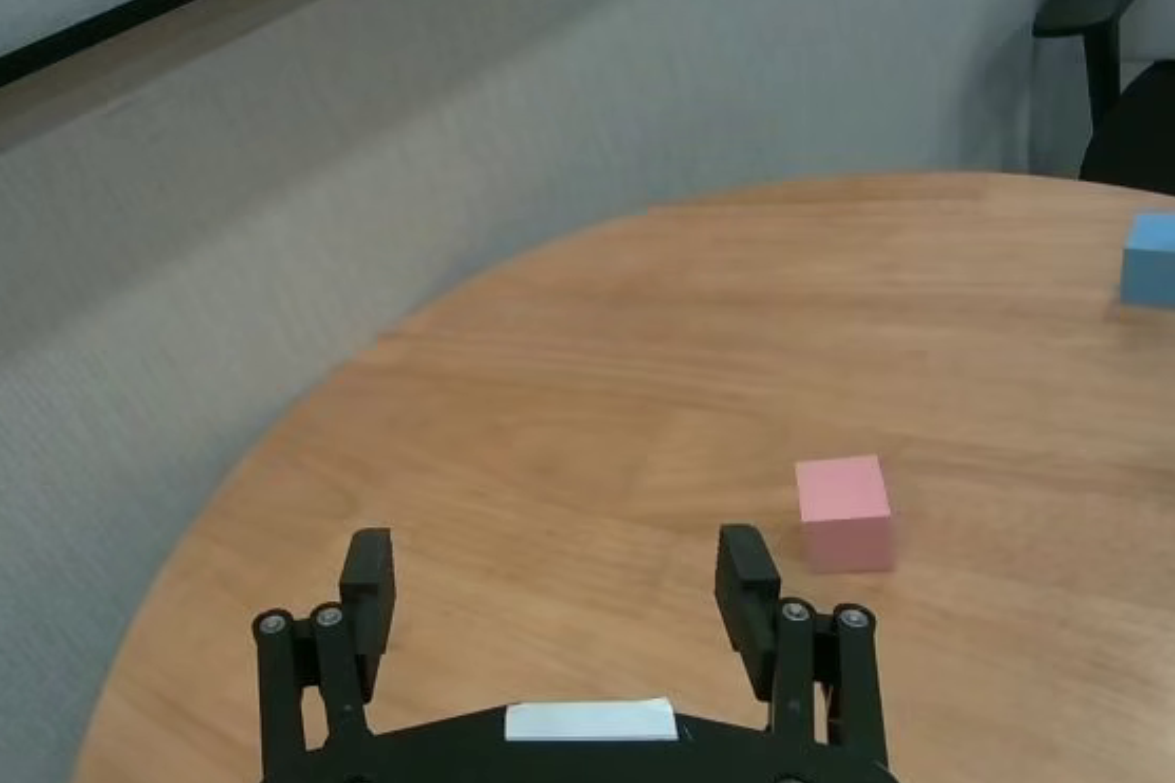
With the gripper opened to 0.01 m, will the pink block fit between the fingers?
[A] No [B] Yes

[A] No

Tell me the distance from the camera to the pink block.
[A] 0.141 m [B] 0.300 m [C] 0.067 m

[B] 0.300 m

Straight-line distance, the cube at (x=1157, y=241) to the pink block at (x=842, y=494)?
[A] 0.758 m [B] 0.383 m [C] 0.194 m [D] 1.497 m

[C] 0.194 m

